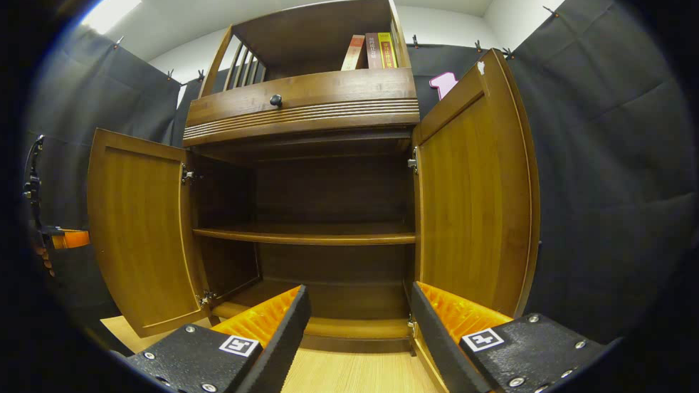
The distance from the camera to the surface at [243, 159] is 0.689 meters.
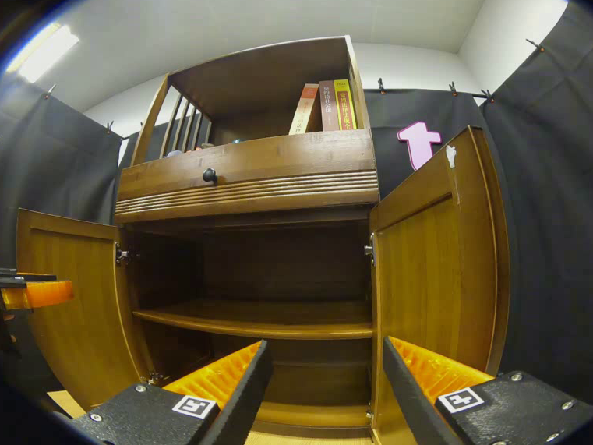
The distance from the camera to the surface at [174, 375] is 0.551 meters.
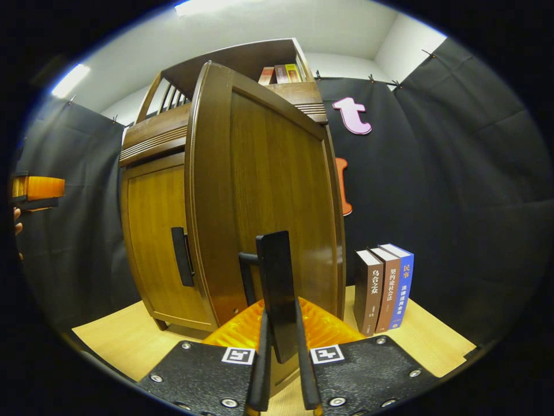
The distance from the camera to the surface at [247, 134] is 0.188 meters.
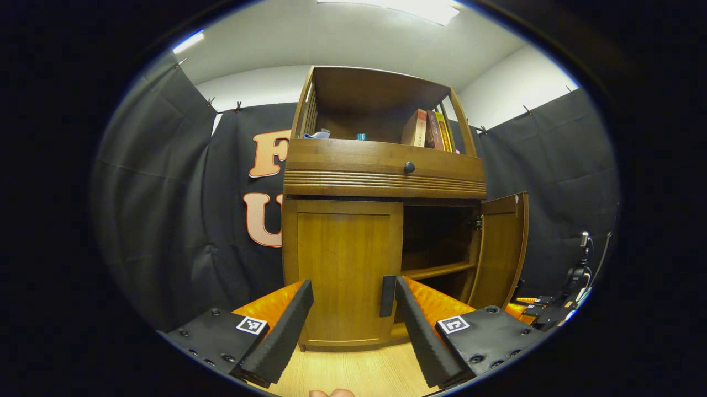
The distance from the camera to the surface at [389, 224] is 0.405 meters.
